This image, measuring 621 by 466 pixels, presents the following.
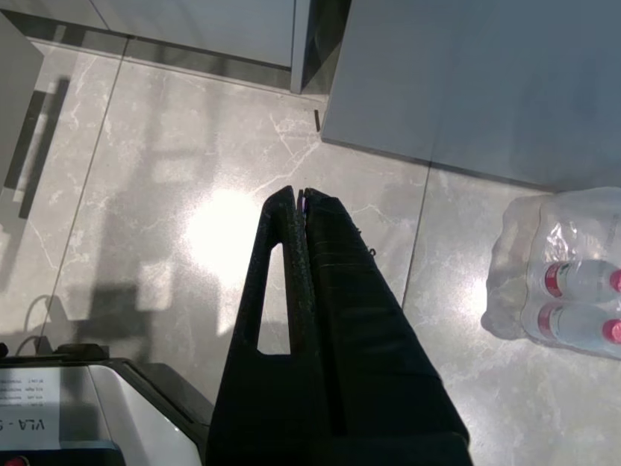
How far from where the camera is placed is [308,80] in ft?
2.79

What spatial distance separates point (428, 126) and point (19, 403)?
662 millimetres

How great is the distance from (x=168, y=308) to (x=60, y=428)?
11.60 inches

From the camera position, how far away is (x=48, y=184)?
83.5 cm

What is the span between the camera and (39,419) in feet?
1.83

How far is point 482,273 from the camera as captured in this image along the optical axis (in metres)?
0.86

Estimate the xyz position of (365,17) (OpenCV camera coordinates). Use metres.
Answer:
(0.054, -0.218, 0.487)

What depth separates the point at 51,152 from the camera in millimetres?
841

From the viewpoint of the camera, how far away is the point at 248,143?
86.3 cm

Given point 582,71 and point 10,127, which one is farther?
point 10,127

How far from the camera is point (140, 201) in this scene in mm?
842

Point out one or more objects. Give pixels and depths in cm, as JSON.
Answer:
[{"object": "tiled floor", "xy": [172, 176], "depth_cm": 84.9}]

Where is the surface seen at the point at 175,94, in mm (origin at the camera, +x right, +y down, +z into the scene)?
(-254, -258, 864)

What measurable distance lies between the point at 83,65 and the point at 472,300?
827mm

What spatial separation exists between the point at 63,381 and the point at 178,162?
1.409 ft

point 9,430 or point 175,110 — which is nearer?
point 9,430

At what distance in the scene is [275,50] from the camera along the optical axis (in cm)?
75.1

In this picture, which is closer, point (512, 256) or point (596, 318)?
point (596, 318)
